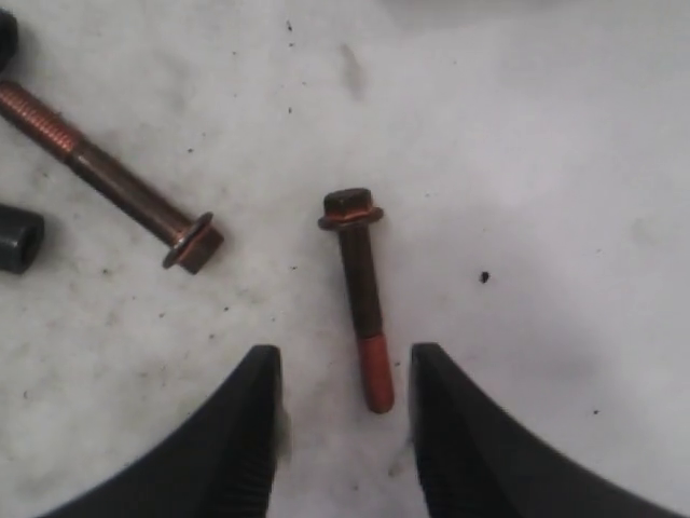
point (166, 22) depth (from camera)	15.7cm.
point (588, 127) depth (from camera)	18.8cm.
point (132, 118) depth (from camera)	15.9cm.
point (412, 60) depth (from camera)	17.3cm.
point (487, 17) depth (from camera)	17.6cm.
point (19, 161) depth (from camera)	15.4cm.
